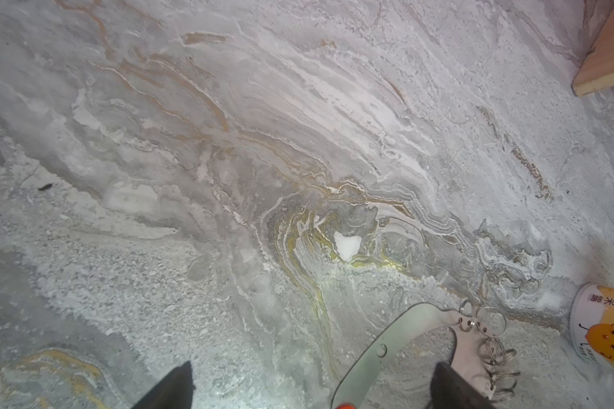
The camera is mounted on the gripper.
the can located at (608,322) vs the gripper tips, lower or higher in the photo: higher
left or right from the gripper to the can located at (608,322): right
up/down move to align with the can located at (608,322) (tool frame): 10.1 cm down
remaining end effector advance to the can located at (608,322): 12.1 cm
